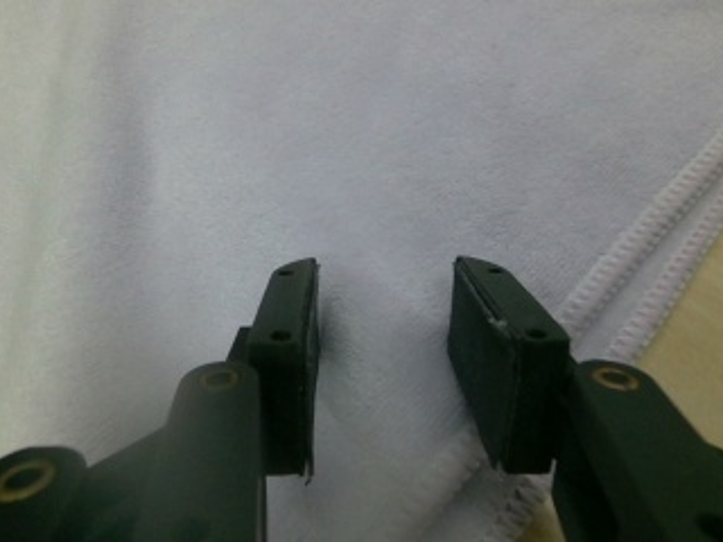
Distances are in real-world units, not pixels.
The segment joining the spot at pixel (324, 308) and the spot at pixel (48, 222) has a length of 107 millimetres.
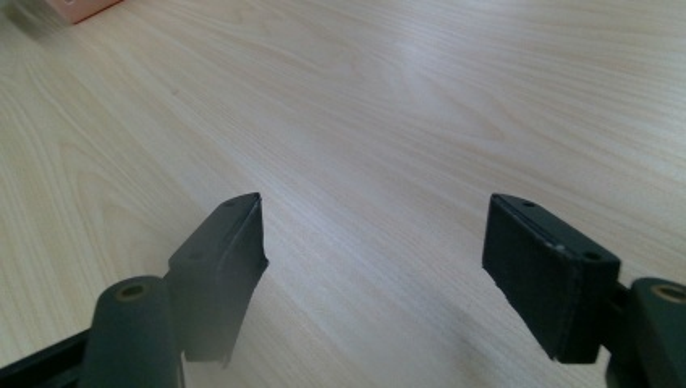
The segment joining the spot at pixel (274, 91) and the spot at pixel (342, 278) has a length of 146 millimetres.
